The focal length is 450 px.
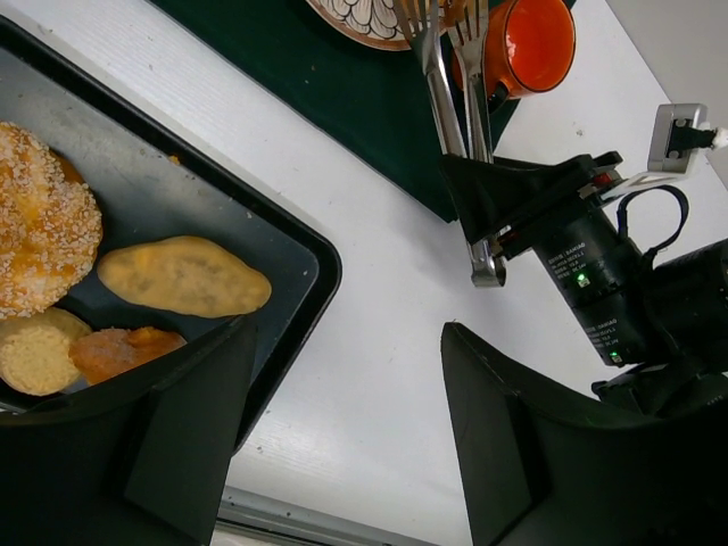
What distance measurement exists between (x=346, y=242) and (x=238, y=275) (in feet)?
0.403

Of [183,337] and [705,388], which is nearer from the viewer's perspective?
[705,388]

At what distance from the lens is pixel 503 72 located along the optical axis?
15.64 inches

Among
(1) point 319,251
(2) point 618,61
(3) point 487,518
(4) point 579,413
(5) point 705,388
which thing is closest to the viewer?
(4) point 579,413

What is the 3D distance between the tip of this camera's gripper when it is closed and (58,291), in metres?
0.231

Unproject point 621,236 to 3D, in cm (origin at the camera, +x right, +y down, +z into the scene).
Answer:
(18.2, -2.9, 31.4)

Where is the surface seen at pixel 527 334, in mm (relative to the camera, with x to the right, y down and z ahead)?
(214, 76, 585)

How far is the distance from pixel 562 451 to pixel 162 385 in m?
0.073

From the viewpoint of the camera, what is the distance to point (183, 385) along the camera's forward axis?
95mm

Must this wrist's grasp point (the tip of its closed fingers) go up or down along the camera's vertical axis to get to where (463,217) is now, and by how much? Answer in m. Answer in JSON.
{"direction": "up", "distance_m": 0.064}

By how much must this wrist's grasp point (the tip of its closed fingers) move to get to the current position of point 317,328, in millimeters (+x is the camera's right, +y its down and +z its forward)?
(-40, 35, 300)

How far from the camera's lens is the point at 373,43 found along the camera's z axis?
38.3 cm

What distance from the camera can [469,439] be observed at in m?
0.107

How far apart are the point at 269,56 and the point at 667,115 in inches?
11.78

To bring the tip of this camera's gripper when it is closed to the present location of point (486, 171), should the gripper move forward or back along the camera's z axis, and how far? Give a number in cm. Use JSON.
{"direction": "forward", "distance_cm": 18.7}

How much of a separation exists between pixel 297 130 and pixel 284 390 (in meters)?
0.251

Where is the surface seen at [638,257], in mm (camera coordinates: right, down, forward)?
(193, -14, 311)

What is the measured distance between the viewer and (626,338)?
0.306 meters

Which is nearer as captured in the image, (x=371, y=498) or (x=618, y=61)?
(x=371, y=498)

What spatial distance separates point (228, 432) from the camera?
0.125 meters

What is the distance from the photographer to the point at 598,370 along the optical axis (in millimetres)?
667

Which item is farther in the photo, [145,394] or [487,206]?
[487,206]

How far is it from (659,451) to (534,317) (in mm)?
579

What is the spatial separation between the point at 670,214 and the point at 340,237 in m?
0.548

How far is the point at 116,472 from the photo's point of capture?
0.071 meters

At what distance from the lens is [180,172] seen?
36.8cm

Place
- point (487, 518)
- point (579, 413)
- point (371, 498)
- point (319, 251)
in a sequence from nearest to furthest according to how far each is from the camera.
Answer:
point (579, 413) → point (487, 518) → point (319, 251) → point (371, 498)
